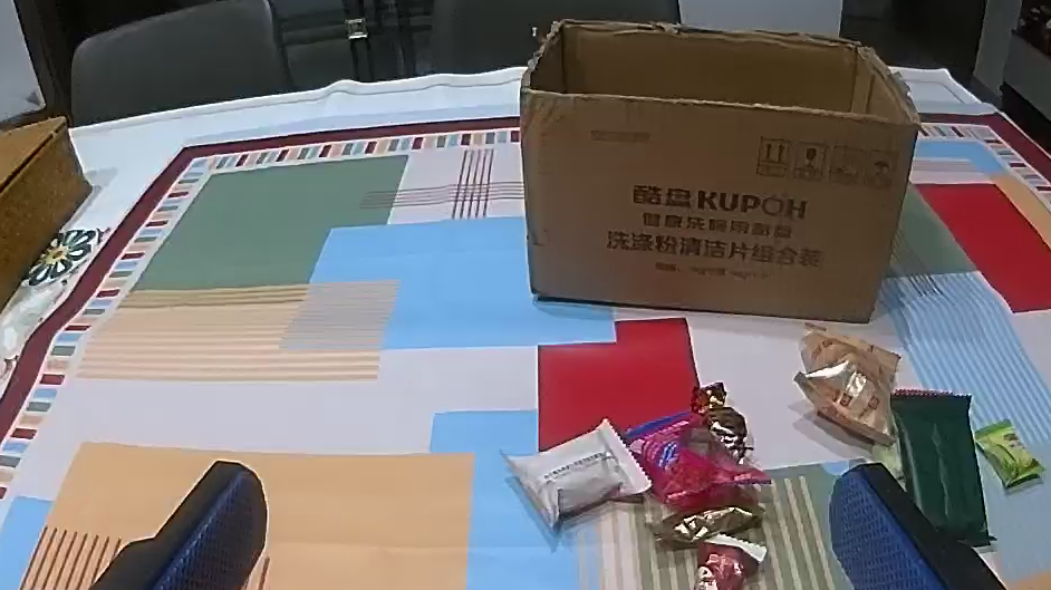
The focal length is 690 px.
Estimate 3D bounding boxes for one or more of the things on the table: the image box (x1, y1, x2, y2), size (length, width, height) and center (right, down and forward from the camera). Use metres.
1. red snack packet: [624, 412, 770, 513]; [0.064, 0.053, 0.033]; [0.086, 0.085, 0.341] m
2. white snack packet: [505, 422, 650, 529]; [0.059, 0.041, 0.029]; [0.027, 0.094, 0.341] m
3. brown snack packet: [796, 327, 900, 444]; [0.077, 0.062, 0.040]; [0.187, 0.052, 0.365] m

